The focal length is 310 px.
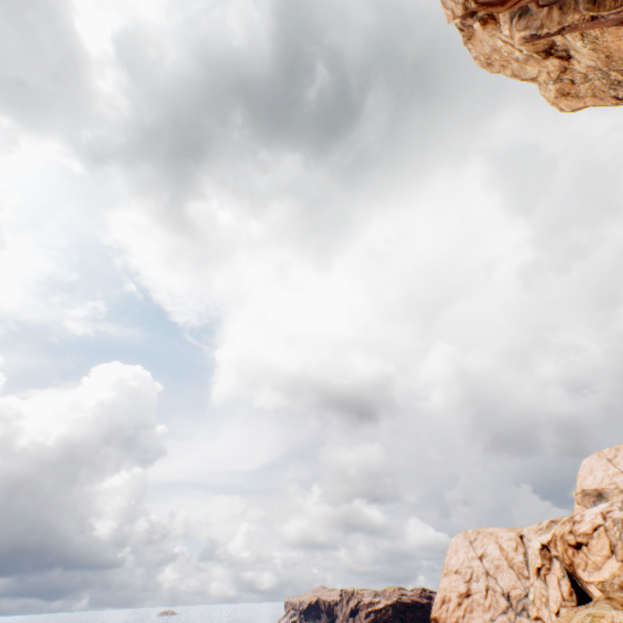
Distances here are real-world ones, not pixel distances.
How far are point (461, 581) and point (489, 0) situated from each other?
10693cm

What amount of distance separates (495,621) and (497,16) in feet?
329

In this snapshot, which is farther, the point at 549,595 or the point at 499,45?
the point at 549,595

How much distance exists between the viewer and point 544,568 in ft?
183

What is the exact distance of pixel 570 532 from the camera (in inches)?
2042

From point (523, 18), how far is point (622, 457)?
316 ft

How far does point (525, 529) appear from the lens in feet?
237

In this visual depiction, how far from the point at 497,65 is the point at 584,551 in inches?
2730

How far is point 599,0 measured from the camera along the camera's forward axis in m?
6.14

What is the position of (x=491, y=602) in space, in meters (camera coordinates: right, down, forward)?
(40.25, 65.12, 69.81)

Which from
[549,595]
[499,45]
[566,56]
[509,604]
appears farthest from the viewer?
[509,604]

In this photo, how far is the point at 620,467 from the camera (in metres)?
67.4

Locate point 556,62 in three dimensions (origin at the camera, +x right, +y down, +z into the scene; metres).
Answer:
(12.16, -12.35, 15.47)

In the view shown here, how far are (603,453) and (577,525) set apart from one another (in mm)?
32492

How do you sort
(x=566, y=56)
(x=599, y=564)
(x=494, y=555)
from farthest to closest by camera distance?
(x=494, y=555) > (x=599, y=564) > (x=566, y=56)

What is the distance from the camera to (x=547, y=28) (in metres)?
7.31

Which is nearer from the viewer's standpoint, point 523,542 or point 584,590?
point 584,590

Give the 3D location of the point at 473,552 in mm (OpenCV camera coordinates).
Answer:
(41332, 61440, 79438)

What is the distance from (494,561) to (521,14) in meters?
102

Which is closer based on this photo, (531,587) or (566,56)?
(566,56)

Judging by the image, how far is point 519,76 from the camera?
18641 mm

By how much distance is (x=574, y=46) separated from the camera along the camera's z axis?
13.7 meters

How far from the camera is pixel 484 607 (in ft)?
229
